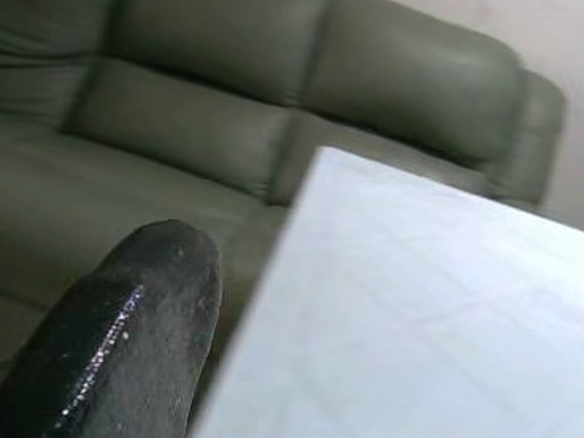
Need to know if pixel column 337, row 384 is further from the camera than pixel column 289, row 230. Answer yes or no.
no
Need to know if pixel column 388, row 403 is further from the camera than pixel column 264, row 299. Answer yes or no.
no
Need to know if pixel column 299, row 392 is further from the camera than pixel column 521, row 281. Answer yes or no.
no
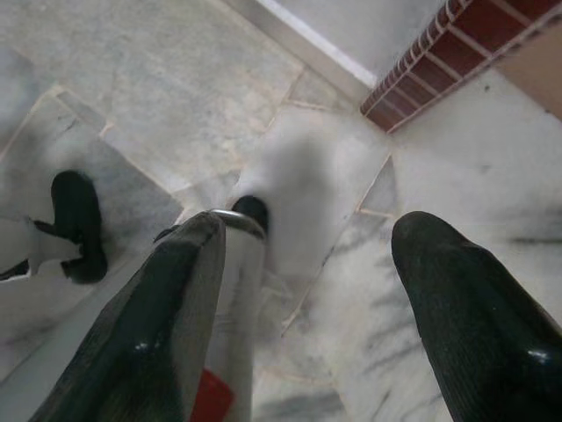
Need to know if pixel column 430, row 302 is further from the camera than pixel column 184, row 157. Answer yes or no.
no
